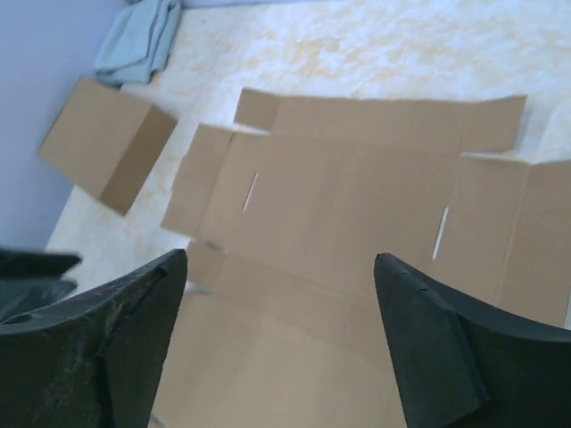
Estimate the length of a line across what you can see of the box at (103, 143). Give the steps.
Real span: about 17.8 cm
Edges: (79, 186), (131, 95)
Span in the image = sqrt((131 - 79)^2 + (186 - 95)^2) = 105 px
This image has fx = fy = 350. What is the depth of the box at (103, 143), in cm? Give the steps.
Distance = focal length * real span / span in the image = 350 * 17.8 / 105 = 59.3 cm
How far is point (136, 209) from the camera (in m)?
0.599
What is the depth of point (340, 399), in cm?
36.3
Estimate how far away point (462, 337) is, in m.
0.080
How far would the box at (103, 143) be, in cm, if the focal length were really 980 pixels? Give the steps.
Distance = focal length * real span / span in the image = 980 * 17.8 / 105 = 166.1 cm
